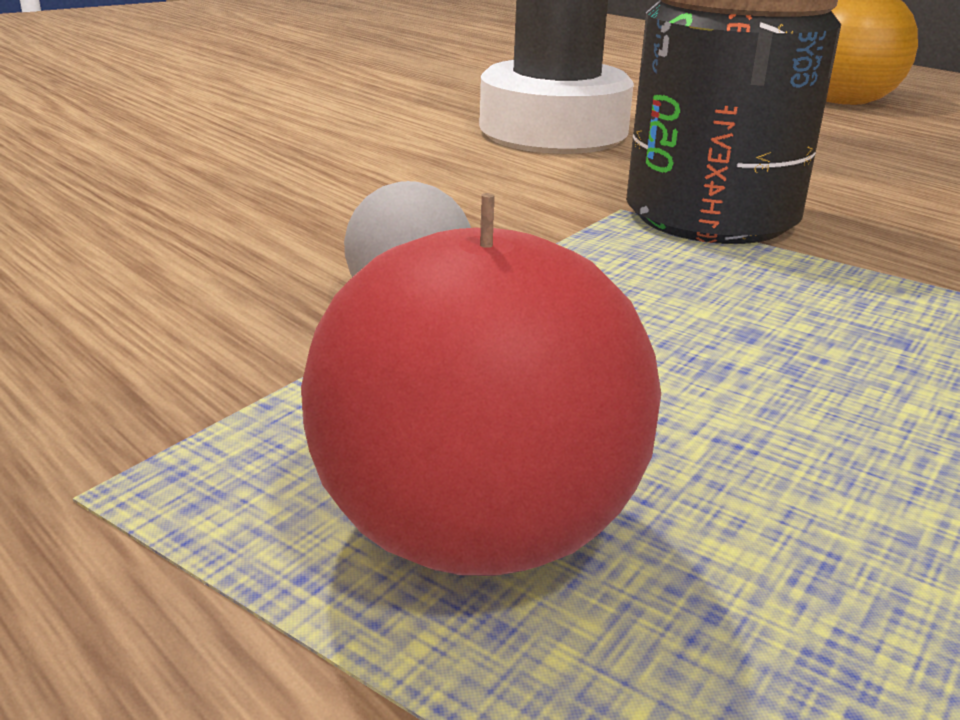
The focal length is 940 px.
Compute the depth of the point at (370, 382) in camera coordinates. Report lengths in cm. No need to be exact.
17 cm

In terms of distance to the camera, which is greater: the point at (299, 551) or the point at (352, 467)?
the point at (299, 551)

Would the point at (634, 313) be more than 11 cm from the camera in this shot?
yep

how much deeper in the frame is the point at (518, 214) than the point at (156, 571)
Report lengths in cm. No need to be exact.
21 cm

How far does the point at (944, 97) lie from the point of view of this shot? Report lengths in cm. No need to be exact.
65 cm

